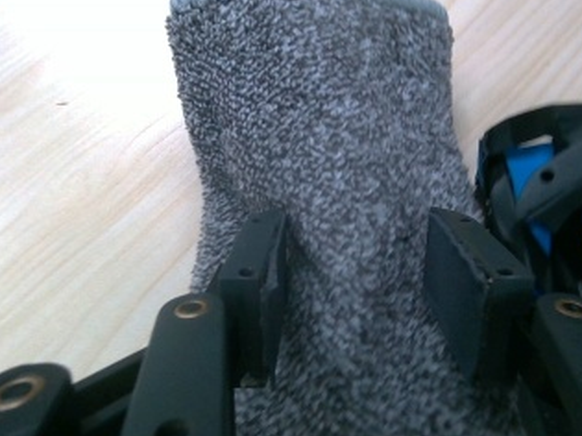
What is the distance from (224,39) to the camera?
0.100 m

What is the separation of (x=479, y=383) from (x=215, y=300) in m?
0.048

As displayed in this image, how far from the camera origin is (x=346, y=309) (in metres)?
0.082

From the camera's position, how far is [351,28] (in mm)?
98

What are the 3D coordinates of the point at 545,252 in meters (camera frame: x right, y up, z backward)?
(0.058, -0.008, -0.087)

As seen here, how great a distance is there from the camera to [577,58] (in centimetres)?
16.6

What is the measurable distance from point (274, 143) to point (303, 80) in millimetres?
16

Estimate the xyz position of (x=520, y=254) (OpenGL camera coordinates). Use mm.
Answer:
(53, -8, -89)

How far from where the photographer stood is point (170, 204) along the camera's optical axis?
0.510 feet

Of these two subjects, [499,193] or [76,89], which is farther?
[76,89]

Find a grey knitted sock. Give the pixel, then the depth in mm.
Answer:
(324,161), 89 mm

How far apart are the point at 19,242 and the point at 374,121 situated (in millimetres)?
140

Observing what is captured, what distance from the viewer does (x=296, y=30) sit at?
9.4 cm

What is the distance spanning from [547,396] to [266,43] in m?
0.090

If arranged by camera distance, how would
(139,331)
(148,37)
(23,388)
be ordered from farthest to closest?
(148,37) > (139,331) > (23,388)

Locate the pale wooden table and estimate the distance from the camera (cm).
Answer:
(37,180), 16.9 cm

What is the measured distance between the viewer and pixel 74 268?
0.148m

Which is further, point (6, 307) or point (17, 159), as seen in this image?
point (17, 159)

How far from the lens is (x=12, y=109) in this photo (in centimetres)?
18.8
